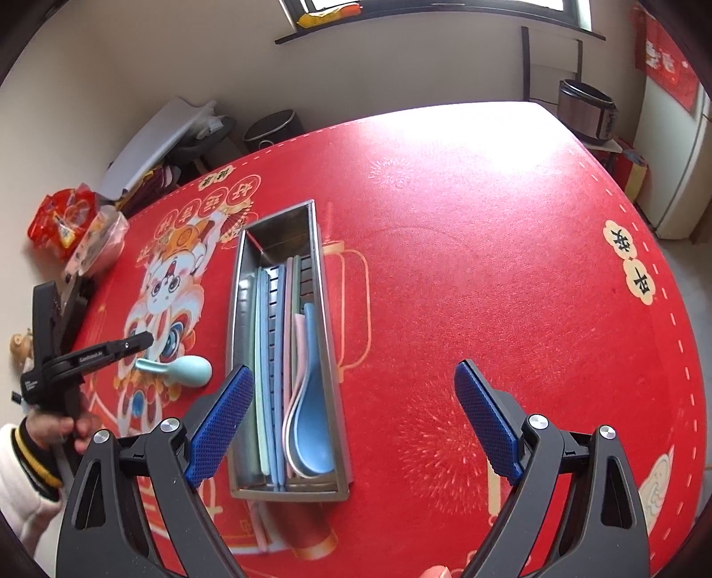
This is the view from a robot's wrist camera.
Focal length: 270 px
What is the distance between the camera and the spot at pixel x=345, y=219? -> I'd say 31.8 cm.
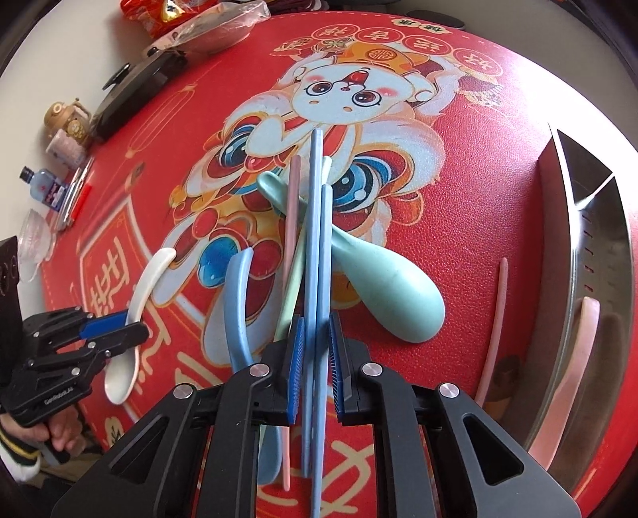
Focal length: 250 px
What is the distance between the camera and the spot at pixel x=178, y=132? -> I'd say 23.9 cm.
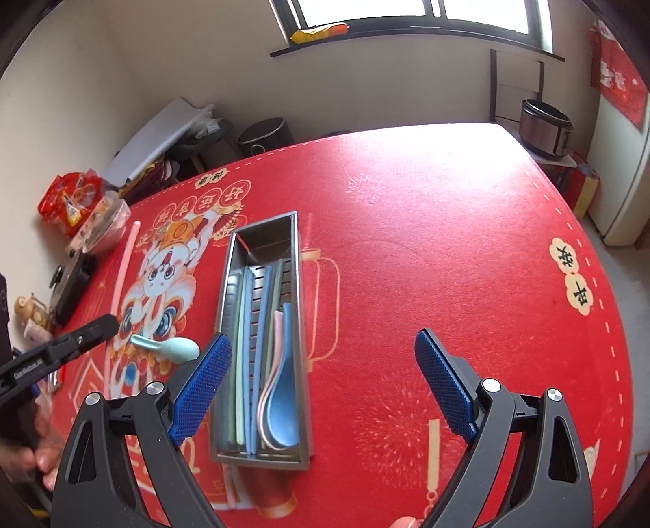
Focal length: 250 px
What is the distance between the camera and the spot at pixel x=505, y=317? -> I'd say 20.5 cm.
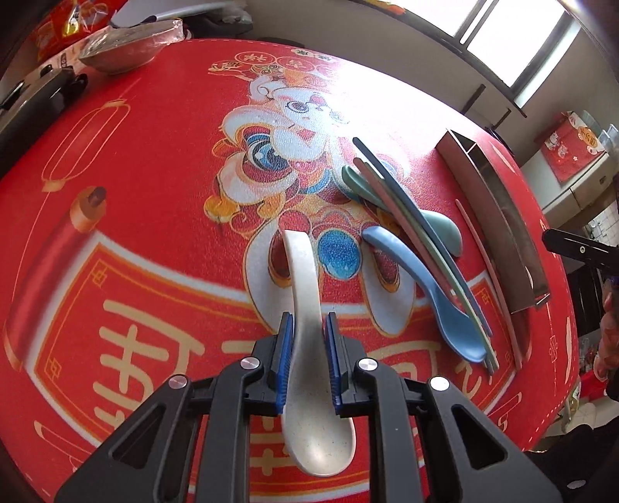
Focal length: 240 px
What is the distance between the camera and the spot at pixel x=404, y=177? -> I'd say 23.7 cm.
